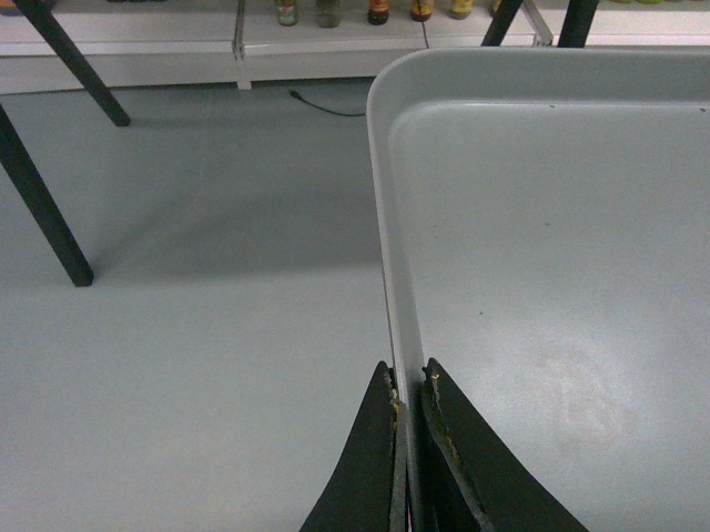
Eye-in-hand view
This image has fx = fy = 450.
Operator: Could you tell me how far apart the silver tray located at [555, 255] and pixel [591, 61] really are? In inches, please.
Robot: 2.8
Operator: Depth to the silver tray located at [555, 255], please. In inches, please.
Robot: 5.0
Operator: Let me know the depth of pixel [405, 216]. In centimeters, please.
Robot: 12.3
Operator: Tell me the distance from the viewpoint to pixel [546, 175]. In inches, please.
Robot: 5.3
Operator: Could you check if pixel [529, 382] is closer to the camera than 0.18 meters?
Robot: yep
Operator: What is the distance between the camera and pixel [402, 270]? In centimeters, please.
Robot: 11.0
